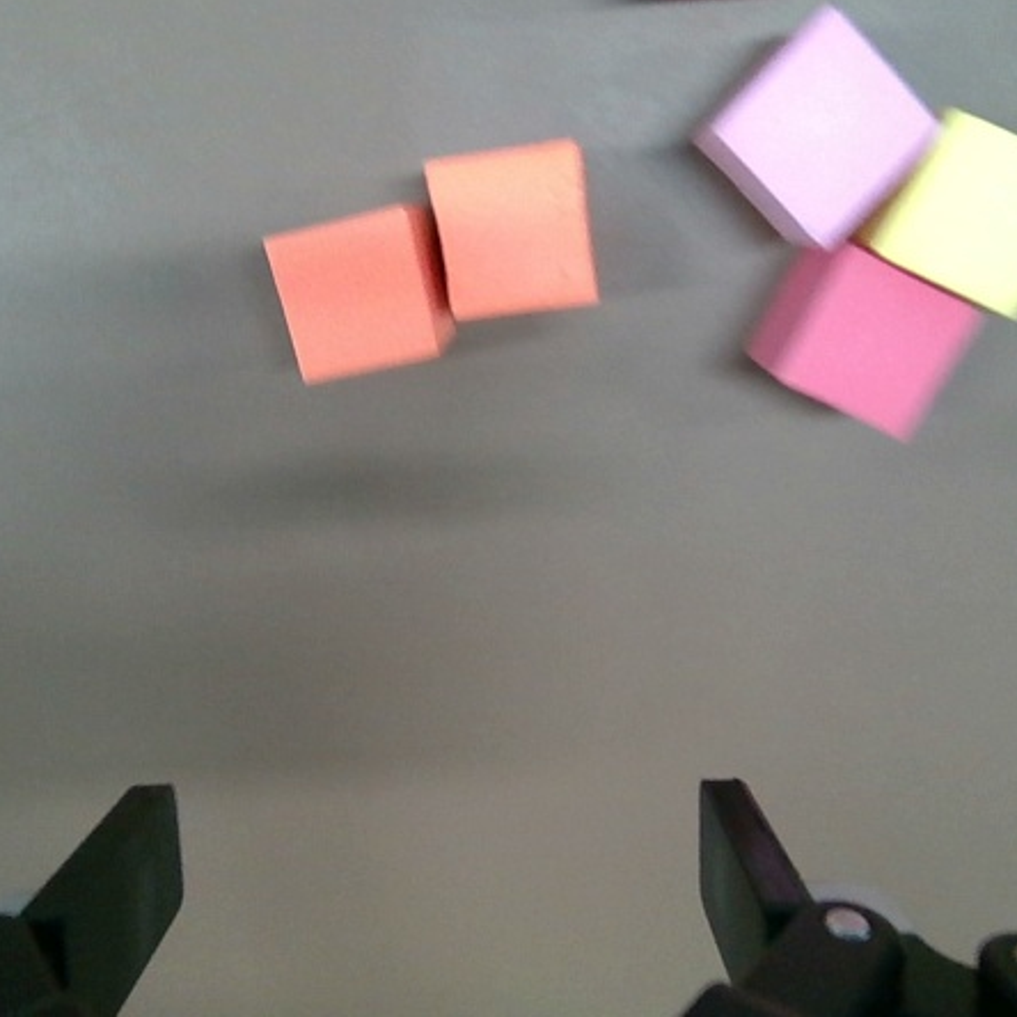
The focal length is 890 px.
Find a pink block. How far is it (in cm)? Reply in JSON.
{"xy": [853, 335], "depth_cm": 35.3}
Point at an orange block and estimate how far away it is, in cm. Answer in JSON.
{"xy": [507, 205], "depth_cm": 34.6}
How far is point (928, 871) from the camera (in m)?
0.49
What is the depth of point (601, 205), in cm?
39.9
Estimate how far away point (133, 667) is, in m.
0.48
